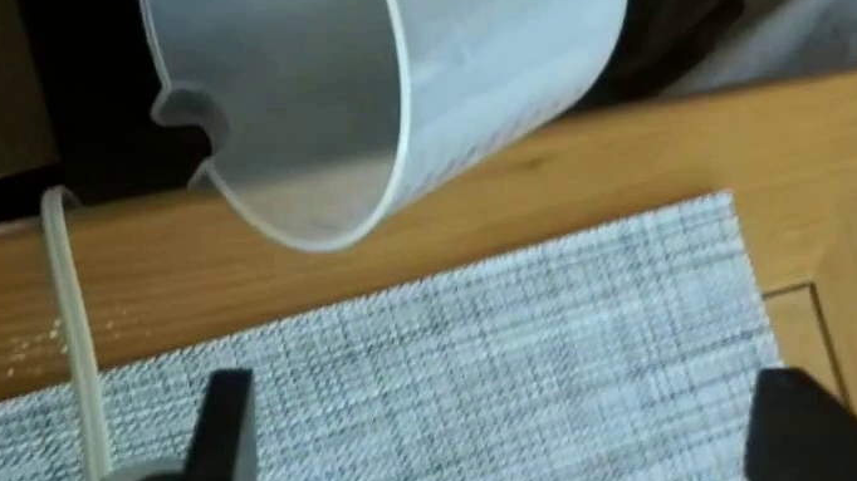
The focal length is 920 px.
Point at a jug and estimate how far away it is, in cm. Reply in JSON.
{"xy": [517, 8], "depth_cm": 25.3}
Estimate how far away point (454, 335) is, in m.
0.328
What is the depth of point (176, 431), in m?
0.305
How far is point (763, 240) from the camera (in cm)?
35.9
